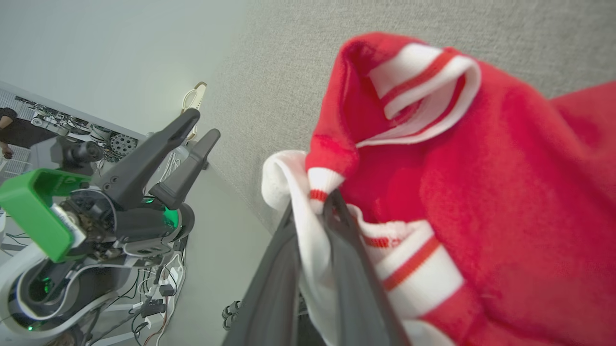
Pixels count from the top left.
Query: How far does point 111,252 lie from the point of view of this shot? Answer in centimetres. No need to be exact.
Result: 15 cm
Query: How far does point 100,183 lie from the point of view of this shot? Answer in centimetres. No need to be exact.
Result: 14 cm
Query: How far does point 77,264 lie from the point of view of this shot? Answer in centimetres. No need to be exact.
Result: 14 cm
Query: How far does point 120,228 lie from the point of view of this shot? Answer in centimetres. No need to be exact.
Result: 14 cm
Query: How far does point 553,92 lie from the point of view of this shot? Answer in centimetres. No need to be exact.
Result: 10 cm
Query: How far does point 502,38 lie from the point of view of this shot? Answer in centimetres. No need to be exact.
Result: 12 cm
